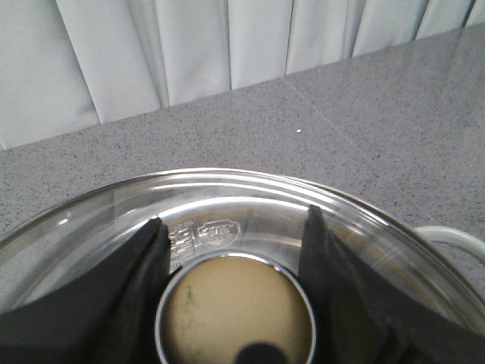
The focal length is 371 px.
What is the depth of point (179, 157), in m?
0.445
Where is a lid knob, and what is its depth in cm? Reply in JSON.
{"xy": [236, 319], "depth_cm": 9.3}
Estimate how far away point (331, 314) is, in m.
0.093
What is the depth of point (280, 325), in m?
0.093
